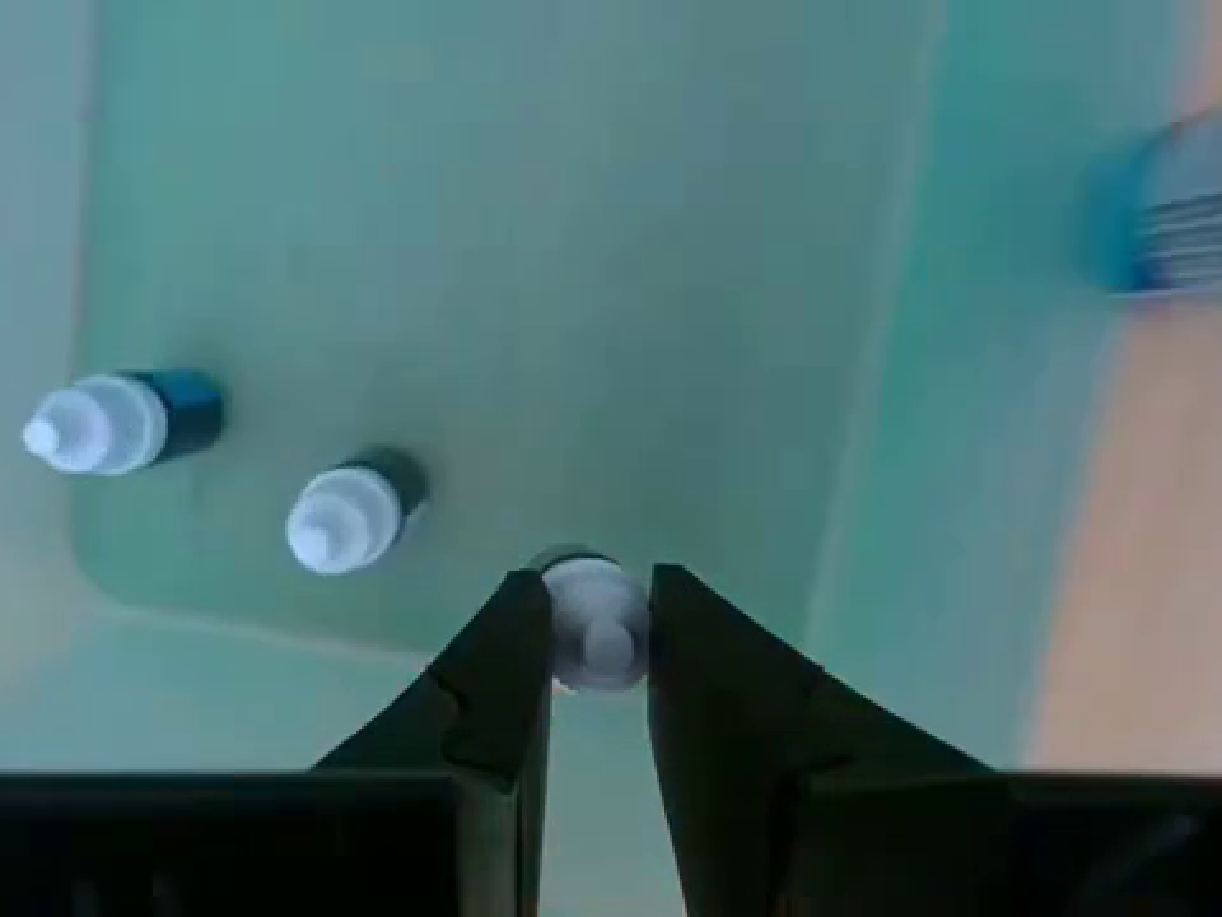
Input: Check whether the small bottle at 120,421 measures more than 40 millimetres from side to side. Yes or no?
Output: no
